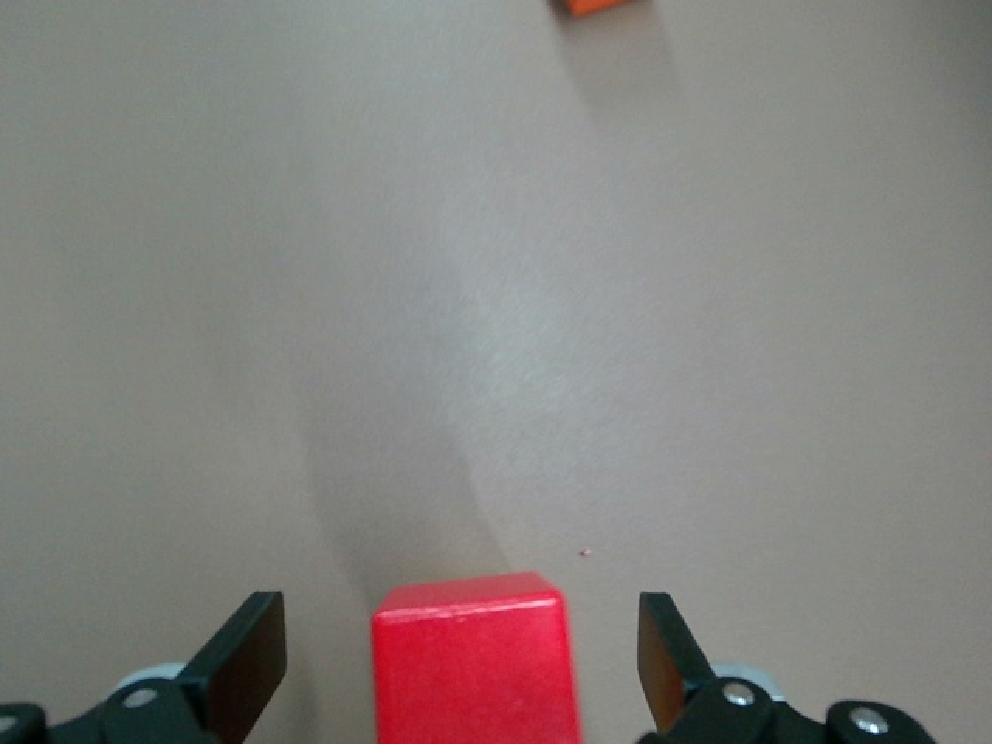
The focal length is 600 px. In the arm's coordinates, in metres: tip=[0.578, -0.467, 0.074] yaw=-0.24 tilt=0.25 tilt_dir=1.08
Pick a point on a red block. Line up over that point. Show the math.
Red block: pixel (475, 659)
Spot straight below the gripper: (463, 605)
Gap right in the image ≈ 0.003 m
Gap up in the image ≈ -0.011 m
Image right, in the arm's axes = (cos(yaw), sin(yaw)) = (cos(-0.24), sin(-0.24)) = (0.971, -0.238)
Image up, in the arm's axes = (-sin(yaw), cos(yaw)) = (0.238, 0.971)
Move = gap right × image right + gap up × image up = 0.003 × (0.971, -0.238) + (-0.011) × (0.238, 0.971) = (0.000, -0.011) m
Target = tip + move = (0.578, -0.467) + (0.000, -0.011) = (0.578, -0.478) m
Length of the move = √(0.000² + (-0.011)²) = 0.011 m
Lined up to begin with (within 0.02 m)? 0.011 < 0.02, so yes
